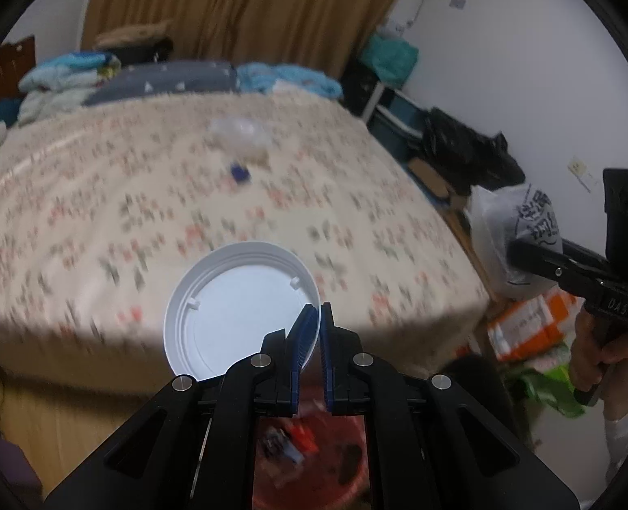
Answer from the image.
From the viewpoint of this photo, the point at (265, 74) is 82.5 cm away.
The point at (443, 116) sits 119.9 cm from the camera.
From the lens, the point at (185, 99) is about 68.5 cm away.
